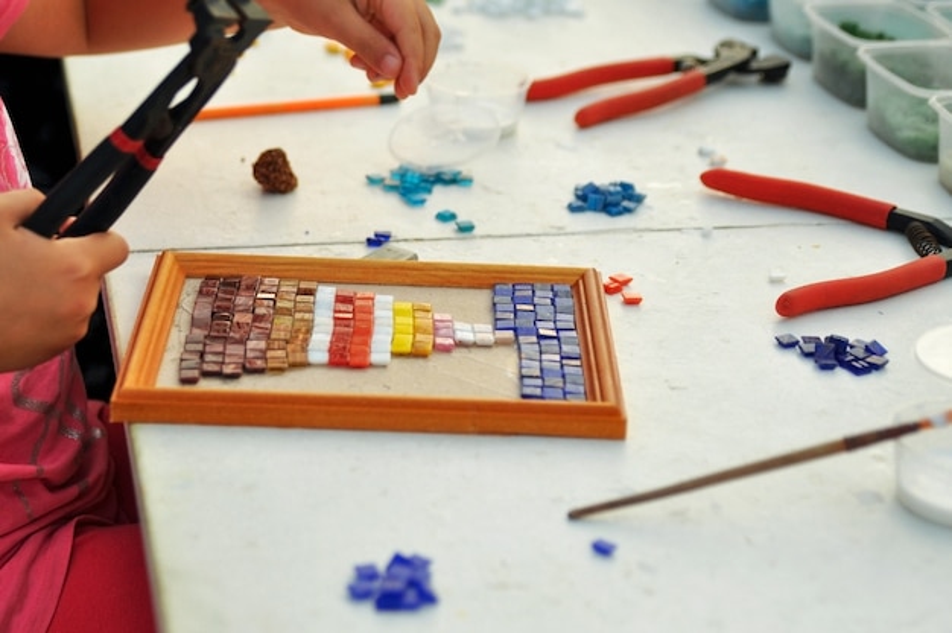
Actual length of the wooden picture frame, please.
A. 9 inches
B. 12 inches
A
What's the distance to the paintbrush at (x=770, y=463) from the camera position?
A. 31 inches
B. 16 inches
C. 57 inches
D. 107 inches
A
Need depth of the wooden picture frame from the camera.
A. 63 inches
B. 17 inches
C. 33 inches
C
